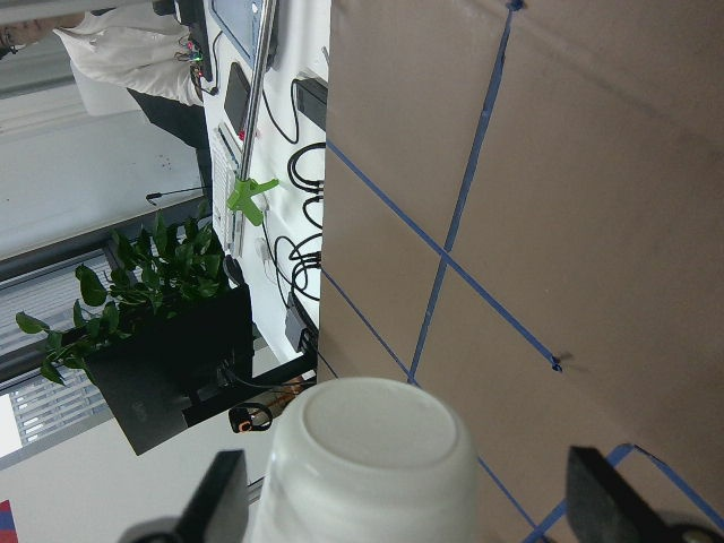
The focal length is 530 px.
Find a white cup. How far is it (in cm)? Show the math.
Pixel: (373, 463)
Endpoints: (270, 460), (475, 460)
Span in the image = 475 - 270 = 205 px
Physical span ~ 5.7 cm
Distance from the camera = focal length * physical span / span in the image = 530 * 5.7 / 205 = 14.7 cm
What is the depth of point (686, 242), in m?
0.334
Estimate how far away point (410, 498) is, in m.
0.133
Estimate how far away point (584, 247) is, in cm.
40.3
